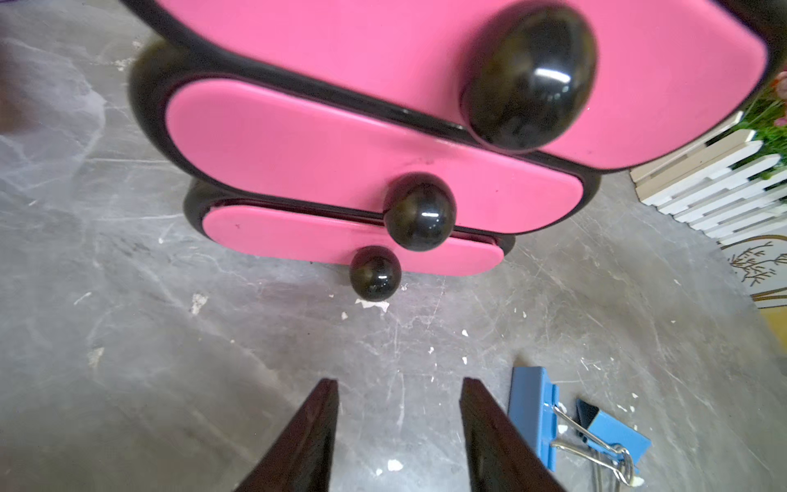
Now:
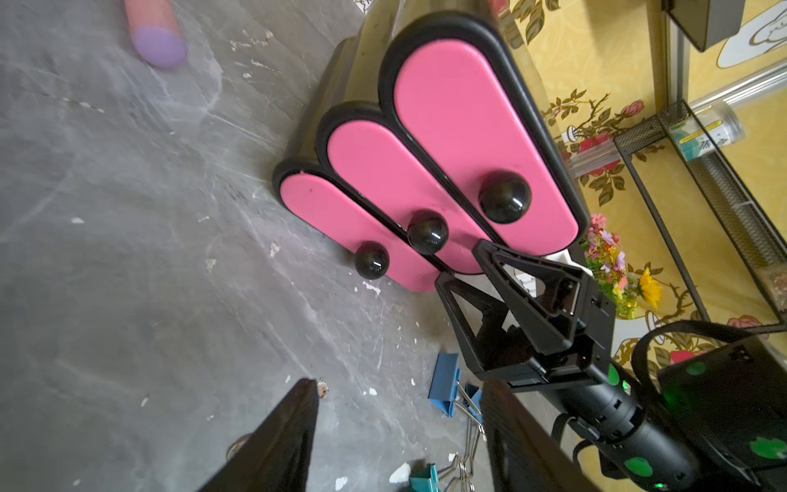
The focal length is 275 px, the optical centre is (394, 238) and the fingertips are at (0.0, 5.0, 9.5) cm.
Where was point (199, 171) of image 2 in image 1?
[73, 237]
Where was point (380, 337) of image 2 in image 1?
[398, 374]
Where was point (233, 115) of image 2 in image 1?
[123, 148]
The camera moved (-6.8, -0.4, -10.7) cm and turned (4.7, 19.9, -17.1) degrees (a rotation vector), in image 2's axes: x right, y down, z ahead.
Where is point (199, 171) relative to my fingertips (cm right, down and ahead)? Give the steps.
Same point in image 1: (73, 237)
Lens distortion: small
Corrected for the turn = (73, 237) rotated by (-4.7, -19.9, 17.1) degrees = (-289, 77)
Disparity in x = -289 - 199 = -488 px
Pixels from centre = -289 - 394 = -683 px
Depth = (focal length * move right - pixels from centre * move ahead) / disparity = (275 * (-6.8) - (-683) * (-10.7)) / (-488) = (-1870 - 7308.1) / (-488) = -9178.1 / (-488) = 18.8 cm
Right of the camera: about -13.4 cm
Down from the camera: about -4.3 cm
From the fingertips = (right, down, depth) - fingertips = (-13.4, -4.3, 18.8) - (0.0, 5.0, 9.5) = (-13.4, -9.3, 9.3) cm
Between the fingers? no
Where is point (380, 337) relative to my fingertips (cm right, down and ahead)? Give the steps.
Same point in image 1: (398, 374)
Lens distortion: small
Corrected for the turn = (398, 374) rotated by (-4.7, -19.9, 17.1) degrees = (247, 396)
Disparity in x = 247 - 380 = -133 px
Pixels from centre = 247 - 394 = -147 px
Depth = (focal length * move right - pixels from centre * move ahead) / disparity = (275 * (-6.8) - (-147) * (-10.7)) / (-133) = (-1870 - 1572.9) / (-133) = -3442.9 / (-133) = 25.9 cm
Right of the camera: about -1.3 cm
Down from the camera: about 8.7 cm
From the fingertips = (right, down, depth) - fingertips = (-1.3, 8.7, 25.9) - (0.0, 5.0, 9.5) = (-1.3, 3.7, 16.4) cm
Between the fingers? no
